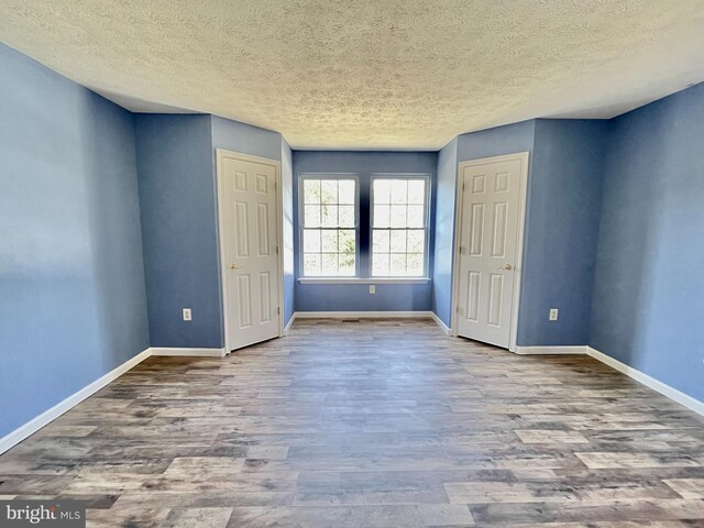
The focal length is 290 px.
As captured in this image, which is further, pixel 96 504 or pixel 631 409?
pixel 631 409

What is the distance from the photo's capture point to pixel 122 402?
87.2 inches

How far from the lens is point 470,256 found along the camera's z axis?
11.3ft

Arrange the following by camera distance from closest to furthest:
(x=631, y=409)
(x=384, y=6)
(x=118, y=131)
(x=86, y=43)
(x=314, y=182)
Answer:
1. (x=384, y=6)
2. (x=86, y=43)
3. (x=631, y=409)
4. (x=118, y=131)
5. (x=314, y=182)

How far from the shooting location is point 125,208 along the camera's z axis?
2.71 m

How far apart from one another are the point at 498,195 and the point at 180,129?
3.29 metres

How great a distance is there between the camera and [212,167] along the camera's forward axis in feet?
9.38

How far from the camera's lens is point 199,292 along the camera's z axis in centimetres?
299

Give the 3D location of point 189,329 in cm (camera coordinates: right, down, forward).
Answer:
(-168, 68, 304)

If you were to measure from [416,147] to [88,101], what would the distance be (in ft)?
11.1

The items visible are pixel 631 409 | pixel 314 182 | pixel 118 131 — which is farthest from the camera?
pixel 314 182

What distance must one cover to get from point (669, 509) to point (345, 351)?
7.79 ft

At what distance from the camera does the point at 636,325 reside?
8.60ft

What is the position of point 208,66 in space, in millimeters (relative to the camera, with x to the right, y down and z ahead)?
(-935, -1286, 1913)

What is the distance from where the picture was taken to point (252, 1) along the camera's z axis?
53.4 inches

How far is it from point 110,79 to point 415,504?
328 centimetres

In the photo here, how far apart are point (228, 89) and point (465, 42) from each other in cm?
170

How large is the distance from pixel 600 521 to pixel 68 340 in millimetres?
3300

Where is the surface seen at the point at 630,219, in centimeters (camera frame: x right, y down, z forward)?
(255, -41, 268)

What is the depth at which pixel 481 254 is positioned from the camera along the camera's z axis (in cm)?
336

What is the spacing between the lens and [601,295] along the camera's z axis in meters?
2.98

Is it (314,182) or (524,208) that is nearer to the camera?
(524,208)

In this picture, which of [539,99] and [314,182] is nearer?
[539,99]
